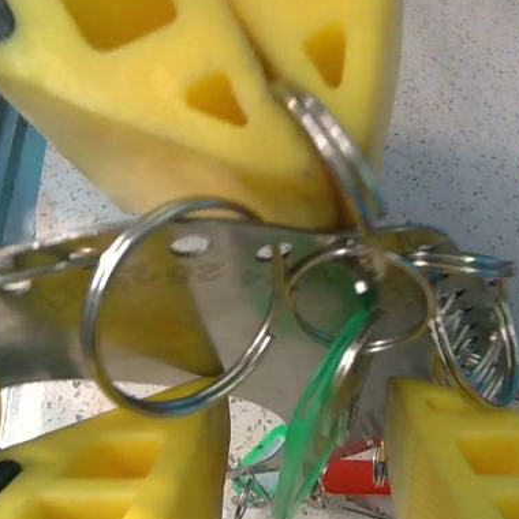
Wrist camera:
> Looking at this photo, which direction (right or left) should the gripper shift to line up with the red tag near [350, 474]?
right
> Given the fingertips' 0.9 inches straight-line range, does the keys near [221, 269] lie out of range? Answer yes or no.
yes
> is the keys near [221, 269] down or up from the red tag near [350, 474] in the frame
up
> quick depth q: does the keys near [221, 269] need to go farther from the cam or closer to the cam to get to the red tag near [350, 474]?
farther
